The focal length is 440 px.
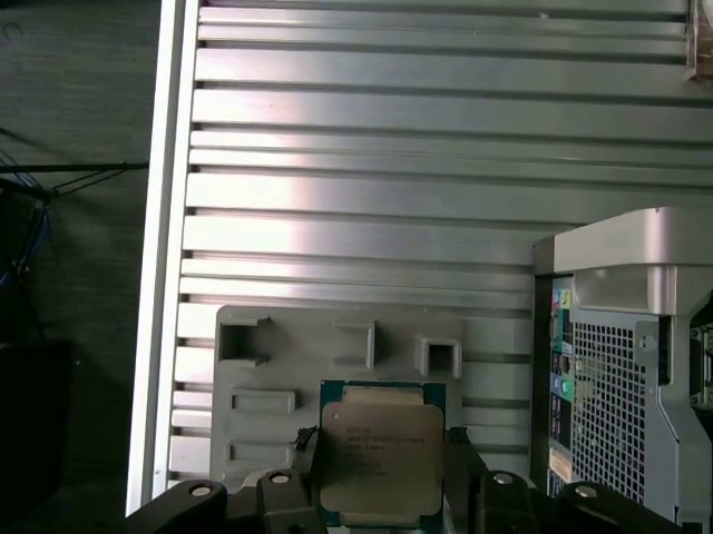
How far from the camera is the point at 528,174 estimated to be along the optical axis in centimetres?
39.7

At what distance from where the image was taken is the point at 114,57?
131.2cm

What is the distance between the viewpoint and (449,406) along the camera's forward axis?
384mm

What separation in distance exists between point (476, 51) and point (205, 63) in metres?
0.253

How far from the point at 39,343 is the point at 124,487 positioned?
46.2 centimetres

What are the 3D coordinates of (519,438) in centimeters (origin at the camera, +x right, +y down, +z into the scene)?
(14.5, 14.7, 38.6)

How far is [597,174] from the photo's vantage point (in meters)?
0.396

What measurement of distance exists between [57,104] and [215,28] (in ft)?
3.965

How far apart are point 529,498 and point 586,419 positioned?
0.807 feet

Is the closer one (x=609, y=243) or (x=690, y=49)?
(x=609, y=243)

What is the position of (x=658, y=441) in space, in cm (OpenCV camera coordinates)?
(16.1, 9.0, 23.1)

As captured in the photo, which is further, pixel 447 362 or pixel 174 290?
pixel 174 290

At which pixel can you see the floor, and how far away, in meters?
(67, 333), 1.251 meters

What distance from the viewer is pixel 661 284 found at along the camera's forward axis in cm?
23.0

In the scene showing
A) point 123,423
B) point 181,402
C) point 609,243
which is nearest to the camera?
point 609,243

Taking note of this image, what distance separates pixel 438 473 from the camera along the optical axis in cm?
15.2

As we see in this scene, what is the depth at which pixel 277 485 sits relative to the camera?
10.4 centimetres

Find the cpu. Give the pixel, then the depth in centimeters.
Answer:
(382,443), 15.3 centimeters

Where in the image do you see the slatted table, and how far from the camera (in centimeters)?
(446,110), 40.3 centimeters

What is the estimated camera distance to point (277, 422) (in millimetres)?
384
